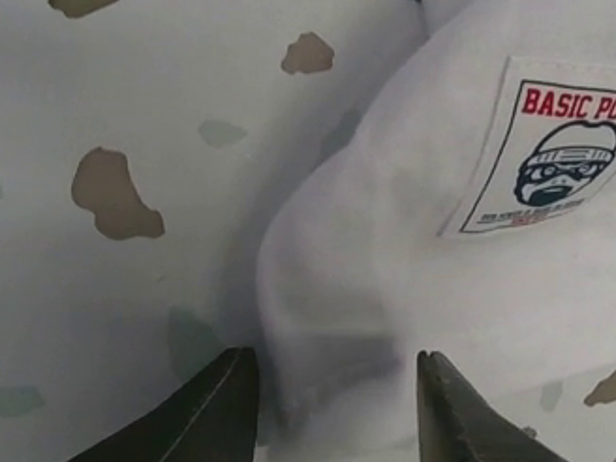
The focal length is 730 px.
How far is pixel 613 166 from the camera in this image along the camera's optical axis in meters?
0.145

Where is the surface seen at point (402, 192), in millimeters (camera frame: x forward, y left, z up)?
(134, -18, 7)

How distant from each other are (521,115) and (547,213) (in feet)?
0.106

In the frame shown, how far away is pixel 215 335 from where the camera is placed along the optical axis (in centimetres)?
14.8

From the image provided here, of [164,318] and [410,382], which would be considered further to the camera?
[410,382]

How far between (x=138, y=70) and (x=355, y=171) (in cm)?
4.1

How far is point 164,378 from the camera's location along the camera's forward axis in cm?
14.8

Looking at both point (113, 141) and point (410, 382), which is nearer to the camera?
point (113, 141)

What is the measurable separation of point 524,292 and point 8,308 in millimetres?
112

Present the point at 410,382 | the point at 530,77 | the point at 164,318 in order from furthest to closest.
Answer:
the point at 410,382, the point at 164,318, the point at 530,77

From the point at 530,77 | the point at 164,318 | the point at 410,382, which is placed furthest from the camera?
the point at 410,382

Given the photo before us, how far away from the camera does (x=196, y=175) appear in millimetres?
136

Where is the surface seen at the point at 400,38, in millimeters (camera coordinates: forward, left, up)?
(141, -18, 37)

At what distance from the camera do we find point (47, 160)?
12.7 cm

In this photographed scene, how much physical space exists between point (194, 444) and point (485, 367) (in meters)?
0.098

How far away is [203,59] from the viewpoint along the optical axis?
130mm

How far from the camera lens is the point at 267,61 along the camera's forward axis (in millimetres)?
134

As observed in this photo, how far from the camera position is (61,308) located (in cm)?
13.6

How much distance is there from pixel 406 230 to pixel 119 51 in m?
0.062

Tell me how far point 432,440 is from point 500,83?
0.060m

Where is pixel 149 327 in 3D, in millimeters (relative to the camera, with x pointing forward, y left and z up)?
(143, 30, -19)

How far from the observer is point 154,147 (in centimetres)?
13.2

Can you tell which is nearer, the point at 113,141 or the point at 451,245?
the point at 113,141
